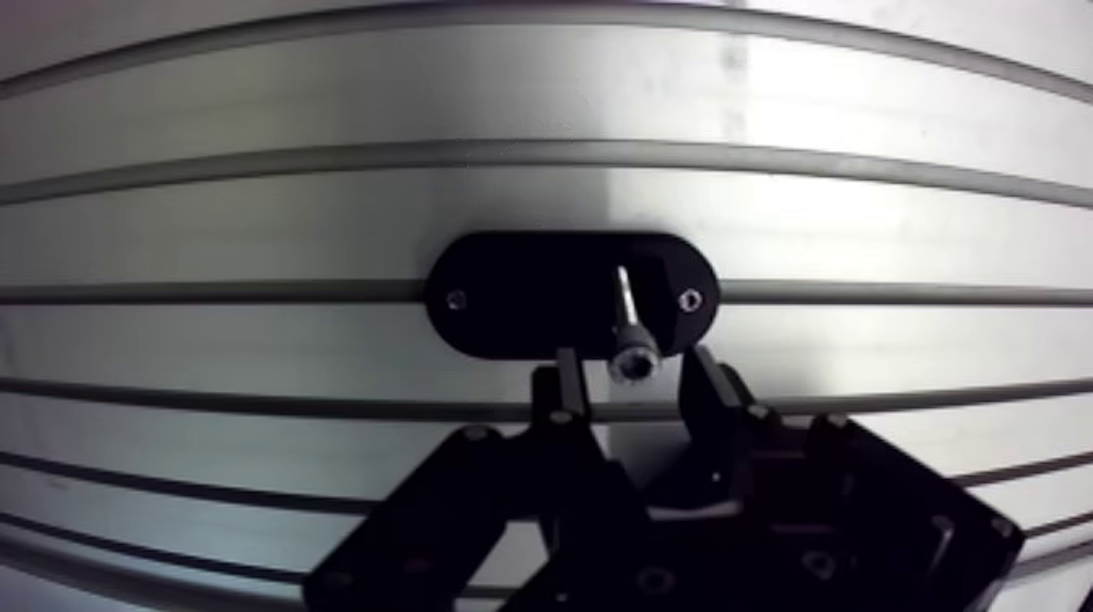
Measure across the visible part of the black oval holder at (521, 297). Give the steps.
Real size ~ 10.4 cm
Opposite edges: (425, 295), (719, 295)
Size in pixels = 719 - 425 = 294 px
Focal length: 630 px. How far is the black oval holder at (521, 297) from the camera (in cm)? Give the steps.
Depth = focal length * real size / size in pixels = 630 * 10.4 / 294 = 22.3 cm
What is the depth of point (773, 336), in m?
0.23
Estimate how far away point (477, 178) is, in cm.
21.4
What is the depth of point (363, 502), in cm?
26.5
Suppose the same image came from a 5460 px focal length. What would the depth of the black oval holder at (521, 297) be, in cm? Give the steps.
Depth = focal length * real size / size in pixels = 5460 * 10.4 / 294 = 193.1 cm
